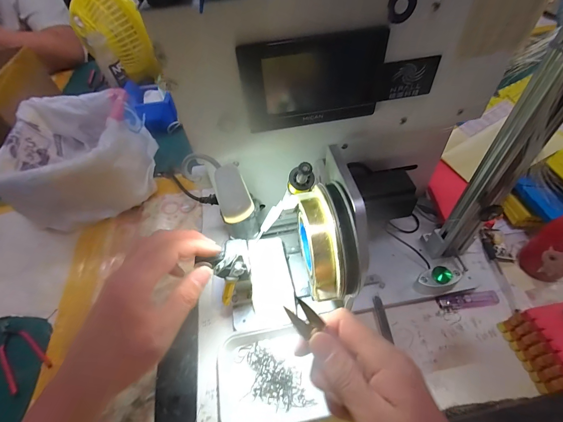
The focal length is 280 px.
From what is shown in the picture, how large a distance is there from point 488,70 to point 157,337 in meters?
0.420

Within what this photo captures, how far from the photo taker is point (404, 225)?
18.30 inches

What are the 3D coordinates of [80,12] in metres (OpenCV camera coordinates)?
(-0.543, -0.538, 0.769)

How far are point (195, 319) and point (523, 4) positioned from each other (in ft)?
1.660

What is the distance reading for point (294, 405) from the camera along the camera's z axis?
1.094ft

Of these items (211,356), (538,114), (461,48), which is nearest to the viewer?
(538,114)

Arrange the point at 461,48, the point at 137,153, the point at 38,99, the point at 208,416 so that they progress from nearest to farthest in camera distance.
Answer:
the point at 461,48
the point at 208,416
the point at 137,153
the point at 38,99

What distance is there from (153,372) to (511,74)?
0.559 metres

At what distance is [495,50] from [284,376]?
43.1cm

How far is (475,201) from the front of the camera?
1.084 feet

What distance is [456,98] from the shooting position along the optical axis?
12.82 inches

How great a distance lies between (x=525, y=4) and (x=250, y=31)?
256mm

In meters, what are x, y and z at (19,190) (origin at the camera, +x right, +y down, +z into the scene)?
(-0.429, -0.033, 0.467)

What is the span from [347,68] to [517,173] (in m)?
0.214

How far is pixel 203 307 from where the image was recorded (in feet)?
1.343

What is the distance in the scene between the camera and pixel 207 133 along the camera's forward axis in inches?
11.96

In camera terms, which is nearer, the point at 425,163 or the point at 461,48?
the point at 461,48

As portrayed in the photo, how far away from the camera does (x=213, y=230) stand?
508 millimetres

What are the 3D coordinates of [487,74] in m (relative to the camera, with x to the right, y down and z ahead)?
(0.225, -0.149, 0.310)

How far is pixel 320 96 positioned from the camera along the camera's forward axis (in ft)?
0.938

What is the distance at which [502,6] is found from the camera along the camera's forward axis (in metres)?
0.261

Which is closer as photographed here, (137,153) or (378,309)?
(378,309)

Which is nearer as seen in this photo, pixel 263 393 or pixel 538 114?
pixel 538 114
